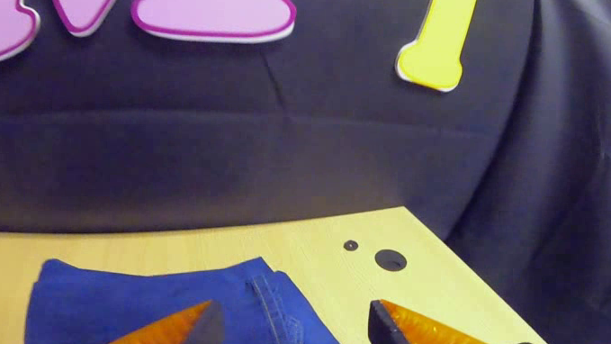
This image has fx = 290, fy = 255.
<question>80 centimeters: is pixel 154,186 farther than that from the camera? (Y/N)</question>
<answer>N</answer>
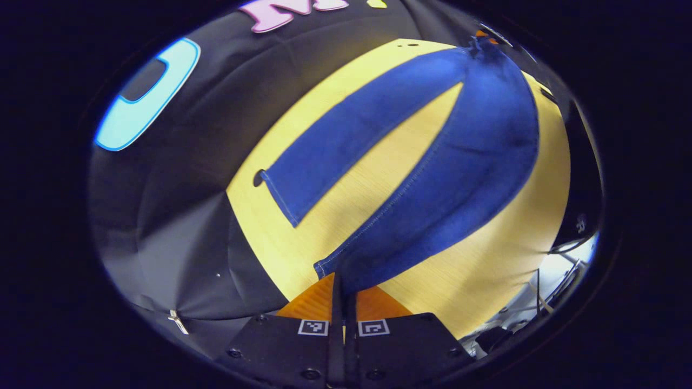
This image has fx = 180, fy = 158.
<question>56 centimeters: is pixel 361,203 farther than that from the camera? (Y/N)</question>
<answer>N</answer>
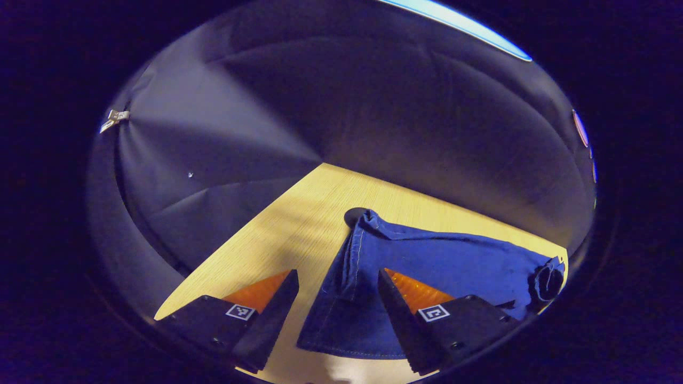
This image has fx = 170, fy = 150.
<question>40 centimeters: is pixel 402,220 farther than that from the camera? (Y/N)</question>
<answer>N</answer>
